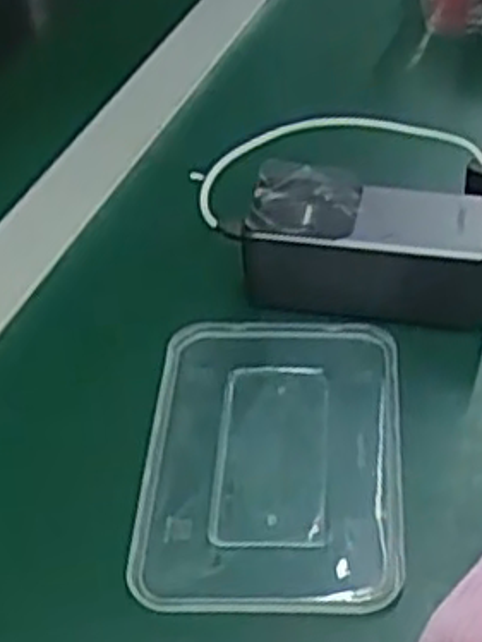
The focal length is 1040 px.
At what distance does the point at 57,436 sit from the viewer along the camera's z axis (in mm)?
525

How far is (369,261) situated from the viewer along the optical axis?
521mm

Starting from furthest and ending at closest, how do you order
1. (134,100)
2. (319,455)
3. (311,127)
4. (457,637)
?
(134,100), (311,127), (319,455), (457,637)

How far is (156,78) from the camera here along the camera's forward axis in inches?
28.66

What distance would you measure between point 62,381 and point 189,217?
126mm

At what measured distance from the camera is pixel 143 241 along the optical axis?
596mm

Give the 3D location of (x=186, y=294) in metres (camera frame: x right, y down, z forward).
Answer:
(-0.029, -0.014, 0.575)

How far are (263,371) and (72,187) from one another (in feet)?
0.656

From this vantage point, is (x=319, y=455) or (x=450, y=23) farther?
(x=450, y=23)

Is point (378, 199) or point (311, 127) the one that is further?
point (311, 127)

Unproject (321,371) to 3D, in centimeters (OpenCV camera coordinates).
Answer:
(4.0, 2.5, 51.7)

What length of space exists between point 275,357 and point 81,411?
101 mm

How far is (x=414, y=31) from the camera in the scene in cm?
75.8

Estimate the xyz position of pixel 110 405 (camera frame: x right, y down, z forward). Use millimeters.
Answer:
(-66, 44, 540)

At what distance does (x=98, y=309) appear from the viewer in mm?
564

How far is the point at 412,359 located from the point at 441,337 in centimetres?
2.1

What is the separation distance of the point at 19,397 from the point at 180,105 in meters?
0.262

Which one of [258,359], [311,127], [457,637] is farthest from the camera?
[311,127]

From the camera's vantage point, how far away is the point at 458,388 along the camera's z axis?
1.688 ft

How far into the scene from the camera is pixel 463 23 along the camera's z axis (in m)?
0.761

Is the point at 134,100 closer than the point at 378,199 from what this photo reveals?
No

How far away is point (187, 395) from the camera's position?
0.508m

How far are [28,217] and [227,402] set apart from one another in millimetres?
193
